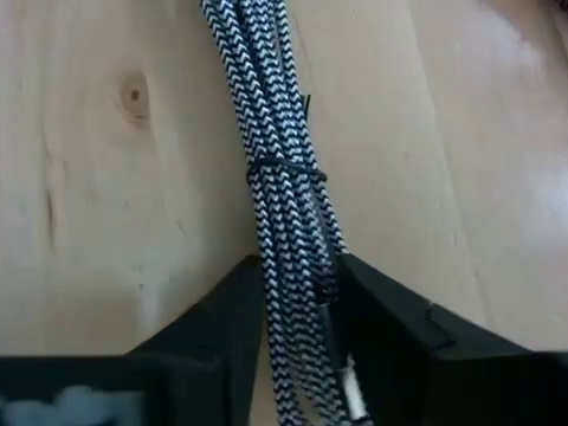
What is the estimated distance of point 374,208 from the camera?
106 millimetres

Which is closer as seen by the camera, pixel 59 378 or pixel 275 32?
pixel 59 378

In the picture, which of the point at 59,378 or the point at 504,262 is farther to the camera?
the point at 504,262

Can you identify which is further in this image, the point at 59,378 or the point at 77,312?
the point at 77,312

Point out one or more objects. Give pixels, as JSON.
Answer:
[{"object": "grey braided USB cable", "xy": [278, 178]}]

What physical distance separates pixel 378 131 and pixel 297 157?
0.028 m

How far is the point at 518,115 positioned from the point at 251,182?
0.272 ft

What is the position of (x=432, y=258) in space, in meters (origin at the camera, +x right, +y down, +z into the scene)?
(0.041, 0.013, 0.107)

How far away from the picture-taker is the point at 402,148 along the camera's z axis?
10.9 cm

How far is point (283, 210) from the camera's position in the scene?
9.3 cm

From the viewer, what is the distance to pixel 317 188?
0.096 metres

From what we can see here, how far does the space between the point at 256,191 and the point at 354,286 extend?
3.2 centimetres

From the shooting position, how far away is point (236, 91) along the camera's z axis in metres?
0.096

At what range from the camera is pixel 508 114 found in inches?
4.51

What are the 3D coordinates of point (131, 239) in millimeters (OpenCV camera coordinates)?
(-38, 7, 94)

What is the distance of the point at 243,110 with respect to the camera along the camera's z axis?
0.095 m

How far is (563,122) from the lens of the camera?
0.383 feet
